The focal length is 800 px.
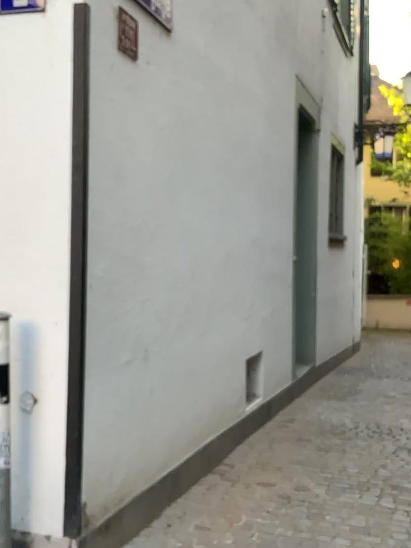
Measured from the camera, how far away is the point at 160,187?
3.92m

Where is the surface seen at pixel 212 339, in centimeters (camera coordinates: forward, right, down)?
(489, 4, 40)

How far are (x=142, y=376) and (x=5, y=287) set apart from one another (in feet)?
2.94

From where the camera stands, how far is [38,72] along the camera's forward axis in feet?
9.96

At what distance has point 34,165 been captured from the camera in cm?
304

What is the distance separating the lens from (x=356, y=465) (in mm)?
4965

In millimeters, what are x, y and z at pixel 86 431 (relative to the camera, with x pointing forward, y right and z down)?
(3104, -464, 615)

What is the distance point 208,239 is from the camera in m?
4.77

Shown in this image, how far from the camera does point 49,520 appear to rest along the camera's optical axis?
118 inches

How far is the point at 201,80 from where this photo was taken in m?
4.57

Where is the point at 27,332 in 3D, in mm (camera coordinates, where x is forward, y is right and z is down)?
(3056, -684, 223)

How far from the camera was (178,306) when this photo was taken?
424 cm

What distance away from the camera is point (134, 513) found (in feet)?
12.0
